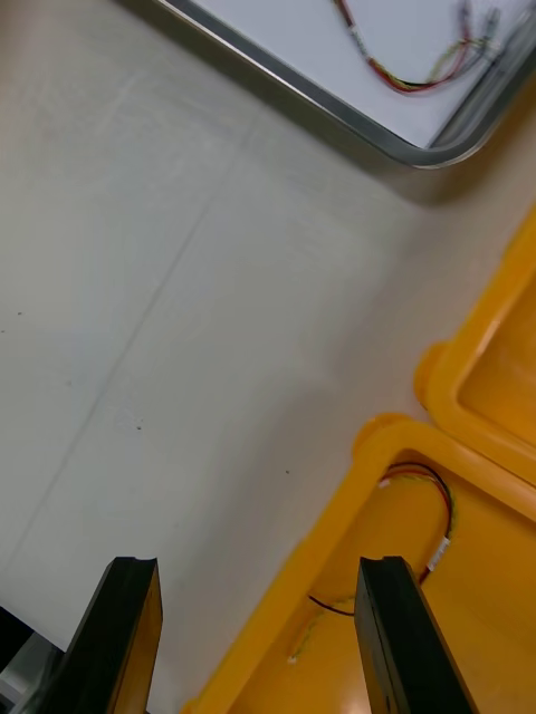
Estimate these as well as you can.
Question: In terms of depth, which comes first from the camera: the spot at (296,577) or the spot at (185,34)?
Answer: The spot at (296,577), I think.

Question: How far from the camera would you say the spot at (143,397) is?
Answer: It's 312 mm away.

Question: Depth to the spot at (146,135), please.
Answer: Looks like 305 mm.

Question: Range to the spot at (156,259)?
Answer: Depth: 306 mm.

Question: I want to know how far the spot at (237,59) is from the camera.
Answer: About 295 mm.

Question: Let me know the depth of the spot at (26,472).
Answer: Estimated at 329 mm.

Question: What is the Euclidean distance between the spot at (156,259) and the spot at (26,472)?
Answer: Approximately 188 mm.

